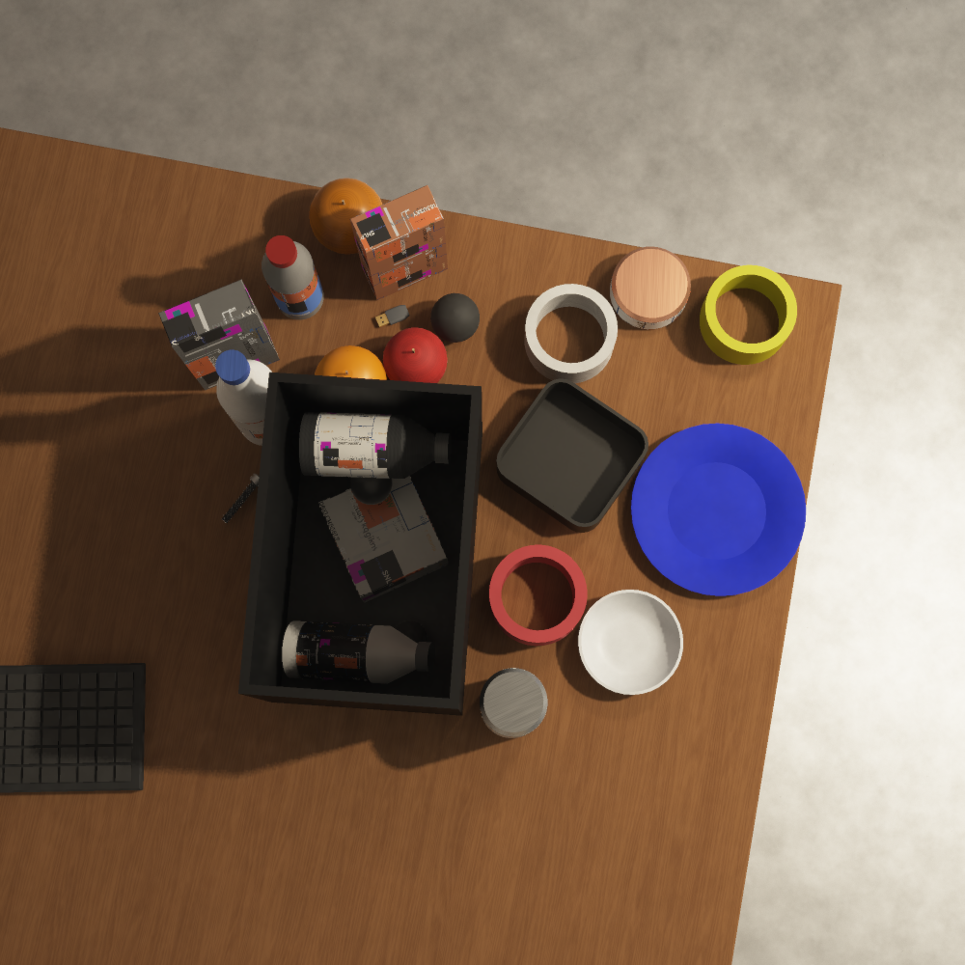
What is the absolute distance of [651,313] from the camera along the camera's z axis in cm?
166.3

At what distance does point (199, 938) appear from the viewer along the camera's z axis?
1586 millimetres

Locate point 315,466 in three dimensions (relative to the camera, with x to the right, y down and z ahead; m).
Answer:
(-0.164, -0.016, 1.528)

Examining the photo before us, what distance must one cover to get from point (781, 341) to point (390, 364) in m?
0.413

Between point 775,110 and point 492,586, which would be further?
point 775,110

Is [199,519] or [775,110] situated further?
[775,110]

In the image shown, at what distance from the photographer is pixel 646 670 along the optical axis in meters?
1.626

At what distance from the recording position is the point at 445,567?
164.8cm

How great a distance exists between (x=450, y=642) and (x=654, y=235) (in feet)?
3.436

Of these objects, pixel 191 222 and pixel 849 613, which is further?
pixel 849 613

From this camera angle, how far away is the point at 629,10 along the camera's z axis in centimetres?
253.3

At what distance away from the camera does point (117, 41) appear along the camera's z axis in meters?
2.527

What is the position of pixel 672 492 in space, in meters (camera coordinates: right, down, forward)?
(0.202, 0.011, 1.661)

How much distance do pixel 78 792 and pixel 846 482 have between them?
129.4cm

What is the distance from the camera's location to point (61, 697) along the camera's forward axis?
1.615m

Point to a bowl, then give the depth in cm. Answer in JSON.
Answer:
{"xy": [630, 642], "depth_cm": 163.3}

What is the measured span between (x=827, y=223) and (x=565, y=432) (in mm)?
985

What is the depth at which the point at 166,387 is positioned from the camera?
66.40 inches

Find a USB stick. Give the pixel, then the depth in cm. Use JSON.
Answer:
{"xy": [393, 316], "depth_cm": 169.2}
